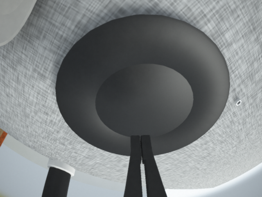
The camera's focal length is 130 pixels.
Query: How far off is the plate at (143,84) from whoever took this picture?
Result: 13 centimetres
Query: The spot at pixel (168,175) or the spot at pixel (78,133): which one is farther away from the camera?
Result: The spot at pixel (168,175)
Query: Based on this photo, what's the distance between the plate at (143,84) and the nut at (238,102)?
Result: 14 centimetres
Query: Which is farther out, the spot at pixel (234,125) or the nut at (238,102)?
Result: The spot at pixel (234,125)
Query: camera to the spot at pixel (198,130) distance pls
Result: 16 centimetres
